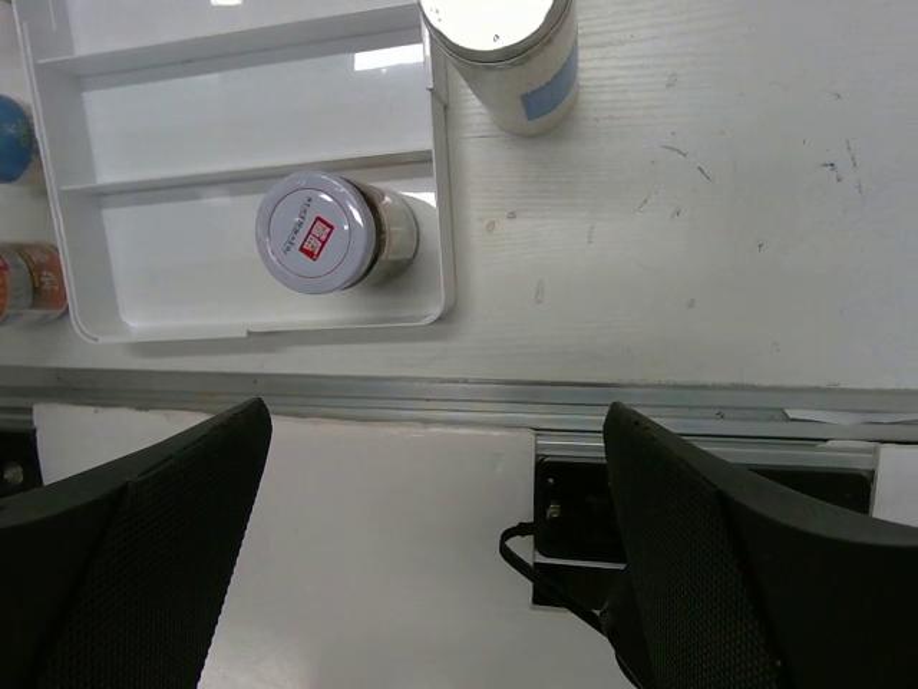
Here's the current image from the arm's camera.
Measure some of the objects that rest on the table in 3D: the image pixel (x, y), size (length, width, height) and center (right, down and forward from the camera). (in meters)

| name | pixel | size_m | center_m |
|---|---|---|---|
| white cylindrical canister | [319, 233] | [0.061, 0.058, 0.100] | [-0.062, -0.062, 0.329] |

